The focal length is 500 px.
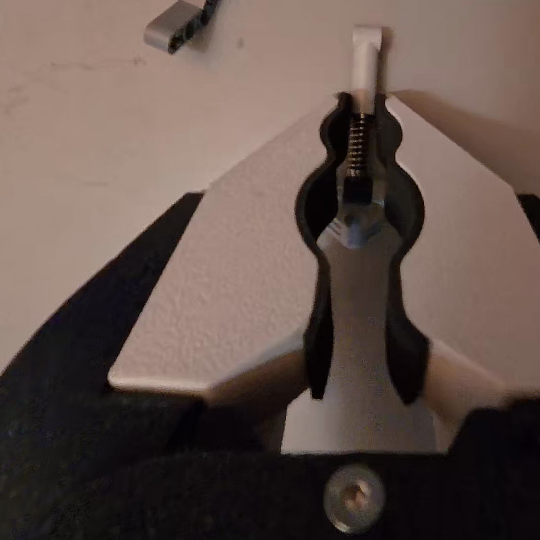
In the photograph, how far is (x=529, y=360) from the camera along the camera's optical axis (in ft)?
0.219

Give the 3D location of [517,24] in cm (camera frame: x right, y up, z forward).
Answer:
(7.3, 7.2, 12.8)

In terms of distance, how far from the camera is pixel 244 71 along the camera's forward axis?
5.93 inches

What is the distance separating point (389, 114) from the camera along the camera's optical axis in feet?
0.375

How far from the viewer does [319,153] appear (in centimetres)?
10.5

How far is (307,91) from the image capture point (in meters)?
0.147

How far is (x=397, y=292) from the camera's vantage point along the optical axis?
0.254 feet

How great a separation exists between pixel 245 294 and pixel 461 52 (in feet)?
0.343

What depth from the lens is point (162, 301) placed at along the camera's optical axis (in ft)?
0.269

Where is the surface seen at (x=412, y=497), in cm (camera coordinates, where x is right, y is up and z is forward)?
(1.5, -2.2, 5.5)

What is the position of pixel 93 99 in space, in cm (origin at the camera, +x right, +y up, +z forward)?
(-5.5, 5.6, 16.4)

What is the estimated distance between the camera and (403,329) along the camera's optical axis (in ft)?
0.242

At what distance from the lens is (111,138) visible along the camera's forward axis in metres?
0.165

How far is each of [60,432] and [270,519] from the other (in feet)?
0.094

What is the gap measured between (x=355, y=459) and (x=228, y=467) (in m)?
0.013
